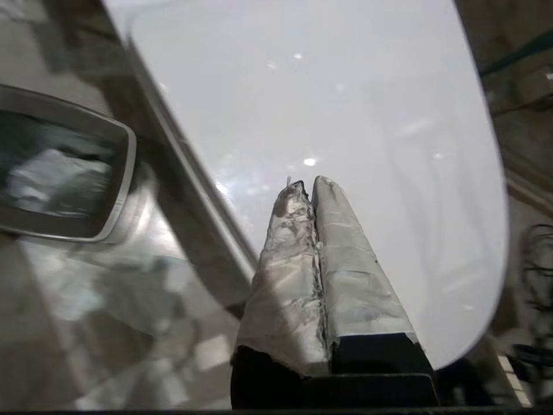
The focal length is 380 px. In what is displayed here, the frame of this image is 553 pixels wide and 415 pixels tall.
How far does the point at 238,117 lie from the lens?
400 millimetres

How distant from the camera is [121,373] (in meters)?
0.705

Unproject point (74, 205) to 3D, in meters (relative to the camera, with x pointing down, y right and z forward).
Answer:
(-0.003, -0.274, 0.505)

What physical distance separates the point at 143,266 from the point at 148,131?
28.6 cm

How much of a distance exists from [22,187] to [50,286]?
0.755ft

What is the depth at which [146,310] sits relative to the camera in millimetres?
739

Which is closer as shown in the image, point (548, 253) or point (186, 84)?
point (186, 84)

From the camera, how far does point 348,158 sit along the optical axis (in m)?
0.428

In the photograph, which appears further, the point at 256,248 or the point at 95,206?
the point at 95,206

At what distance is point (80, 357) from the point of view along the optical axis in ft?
2.278

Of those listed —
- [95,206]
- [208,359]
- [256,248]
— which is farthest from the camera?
[208,359]

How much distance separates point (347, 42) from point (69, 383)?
71.8 cm

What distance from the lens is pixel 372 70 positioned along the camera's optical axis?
0.447 meters

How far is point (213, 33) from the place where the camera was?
0.408 metres

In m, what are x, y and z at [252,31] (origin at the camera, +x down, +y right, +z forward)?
(-0.194, -0.026, 0.417)

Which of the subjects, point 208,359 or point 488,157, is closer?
point 488,157

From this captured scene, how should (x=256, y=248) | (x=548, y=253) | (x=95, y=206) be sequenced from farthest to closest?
(x=548, y=253), (x=95, y=206), (x=256, y=248)

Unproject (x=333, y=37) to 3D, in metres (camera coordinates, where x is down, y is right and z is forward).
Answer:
(-0.197, 0.066, 0.437)

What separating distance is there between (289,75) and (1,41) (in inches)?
27.93

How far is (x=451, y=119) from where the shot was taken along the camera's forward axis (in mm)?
469

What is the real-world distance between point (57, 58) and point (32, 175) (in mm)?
358

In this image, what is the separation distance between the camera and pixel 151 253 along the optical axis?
0.765 metres

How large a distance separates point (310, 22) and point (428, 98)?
0.171 metres
